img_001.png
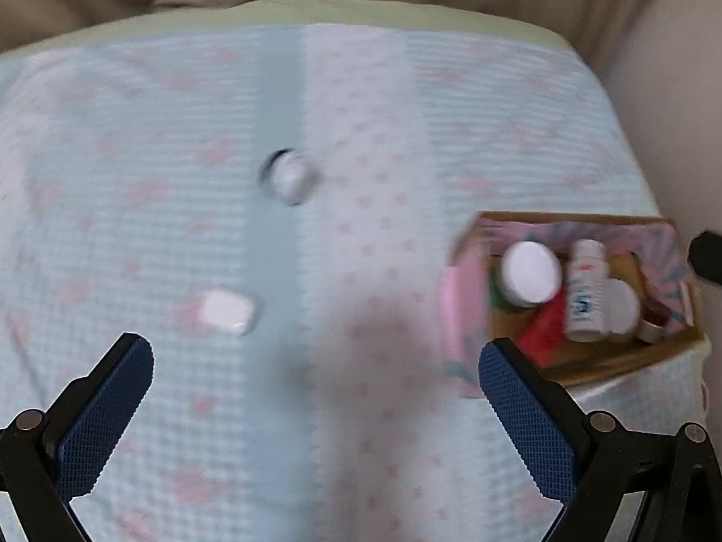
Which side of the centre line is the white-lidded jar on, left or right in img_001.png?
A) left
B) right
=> B
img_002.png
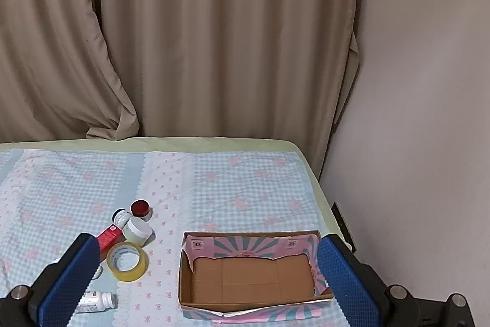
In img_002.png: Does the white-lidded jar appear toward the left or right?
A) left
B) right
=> A
